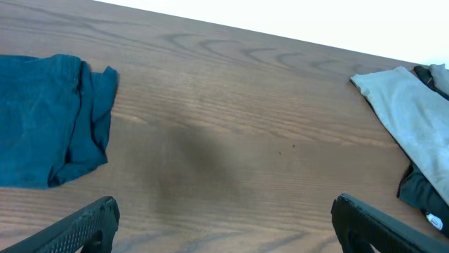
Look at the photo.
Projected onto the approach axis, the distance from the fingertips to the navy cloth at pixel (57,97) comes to 27.3 cm.
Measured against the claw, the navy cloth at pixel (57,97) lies left.
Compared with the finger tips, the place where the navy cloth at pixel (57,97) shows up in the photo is higher.
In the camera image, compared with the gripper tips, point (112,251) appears lower.
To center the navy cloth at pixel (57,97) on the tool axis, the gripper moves 26.9 cm left and 4.4 cm down.
